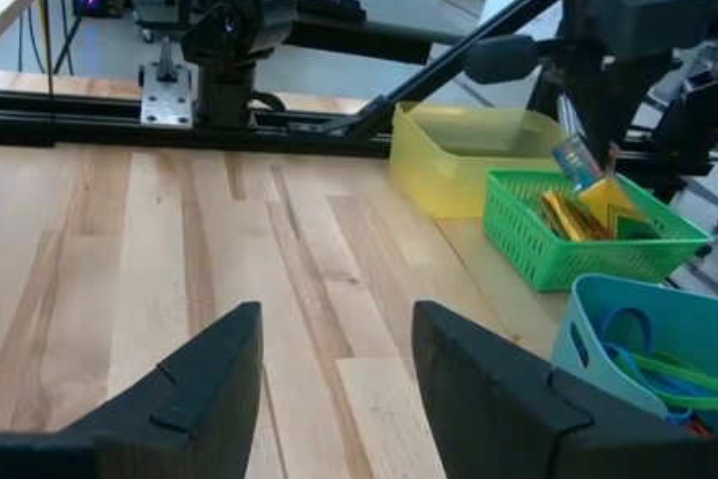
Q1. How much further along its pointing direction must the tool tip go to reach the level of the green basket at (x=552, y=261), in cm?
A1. 26.1 centimetres.

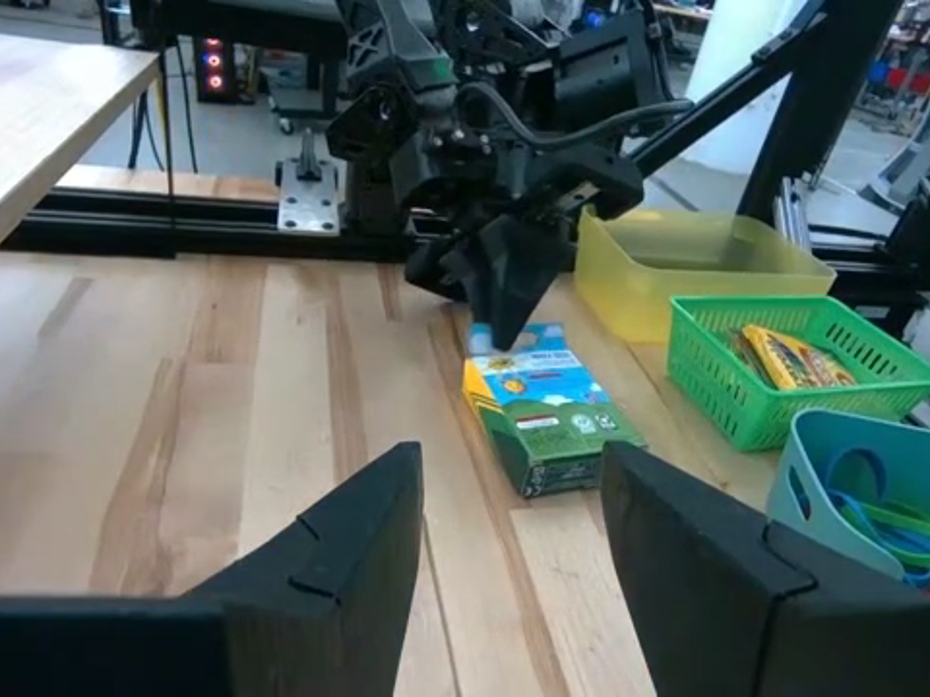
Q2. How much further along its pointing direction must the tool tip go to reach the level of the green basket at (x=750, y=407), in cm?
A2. 24.3 centimetres.

